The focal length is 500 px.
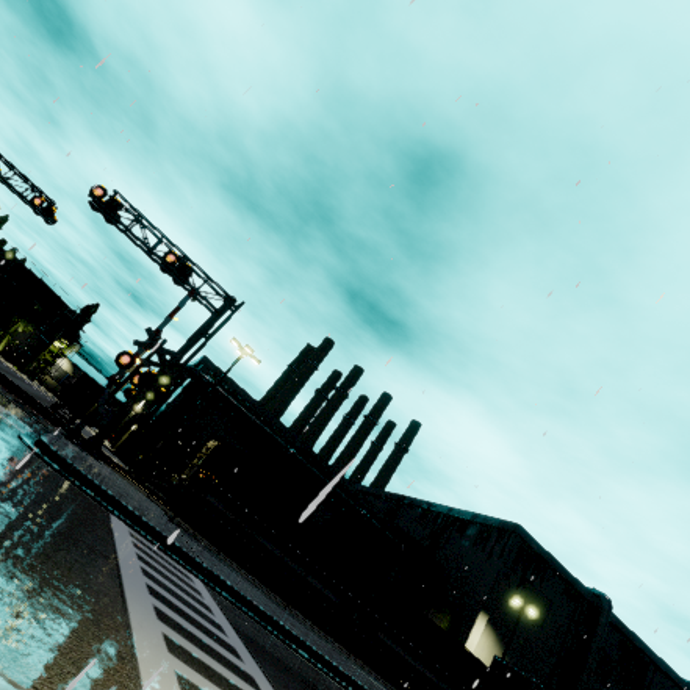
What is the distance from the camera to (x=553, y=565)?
47.7 metres

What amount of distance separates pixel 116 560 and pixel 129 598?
66.0 inches

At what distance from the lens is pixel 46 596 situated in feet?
15.6

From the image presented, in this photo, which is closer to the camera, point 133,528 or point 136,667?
point 136,667

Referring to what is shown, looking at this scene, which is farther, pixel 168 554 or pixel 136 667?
pixel 168 554

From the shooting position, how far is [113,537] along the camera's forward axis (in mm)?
9872

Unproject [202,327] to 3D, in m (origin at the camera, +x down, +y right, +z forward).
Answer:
(-0.97, -6.61, 23.63)

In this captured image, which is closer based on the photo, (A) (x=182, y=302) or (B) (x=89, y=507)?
(B) (x=89, y=507)

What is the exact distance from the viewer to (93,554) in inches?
294

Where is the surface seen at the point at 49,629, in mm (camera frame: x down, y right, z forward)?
(2144, -2263, 4183)

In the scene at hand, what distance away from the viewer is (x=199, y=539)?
2344cm

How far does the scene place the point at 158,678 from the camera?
196 inches

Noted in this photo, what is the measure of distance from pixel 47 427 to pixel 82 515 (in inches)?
542

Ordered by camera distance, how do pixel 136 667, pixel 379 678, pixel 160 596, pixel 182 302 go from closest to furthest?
1. pixel 136 667
2. pixel 160 596
3. pixel 182 302
4. pixel 379 678

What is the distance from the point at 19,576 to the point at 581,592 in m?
54.6

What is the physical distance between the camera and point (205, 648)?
7.34m

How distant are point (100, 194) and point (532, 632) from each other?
49000 millimetres

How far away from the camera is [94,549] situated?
25.6 ft

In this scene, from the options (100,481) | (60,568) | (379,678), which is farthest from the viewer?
(379,678)

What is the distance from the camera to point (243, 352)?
3362 cm

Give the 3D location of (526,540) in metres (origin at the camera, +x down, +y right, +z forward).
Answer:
(17.19, 16.39, 46.71)

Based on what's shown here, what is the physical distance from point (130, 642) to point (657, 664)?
6347cm

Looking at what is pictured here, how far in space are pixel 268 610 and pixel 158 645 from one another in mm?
10461
